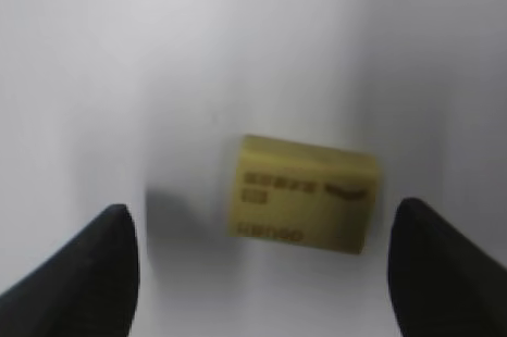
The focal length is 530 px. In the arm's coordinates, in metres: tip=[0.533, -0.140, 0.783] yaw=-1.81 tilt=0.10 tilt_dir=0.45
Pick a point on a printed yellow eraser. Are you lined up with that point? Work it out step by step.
Printed yellow eraser: at (306, 192)
Going straight down, the gripper lands at: (268, 241)
Error right in the image ≈ 0.008 m
Error up in the image ≈ 0.014 m
Image right, in the arm's axes = (cos(yaw), sin(yaw)) = (cos(-1.81), sin(-1.81)) = (-0.237, -0.972)
Image up, in the arm's axes = (-sin(yaw), cos(yaw)) = (0.972, -0.237)
Move = error right × image right + error up × image up = 0.008 × (-0.237, -0.972) + 0.014 × (0.972, -0.237) = (0.012, -0.011) m
New position = tip + move = (0.533, -0.140) + (0.012, -0.011) = (0.545, -0.151) m
Length of the move = √(0.012² + (-0.011)²) = 0.016 m
Lined up (within 0.02 m)? 0.016 < 0.02, so yes
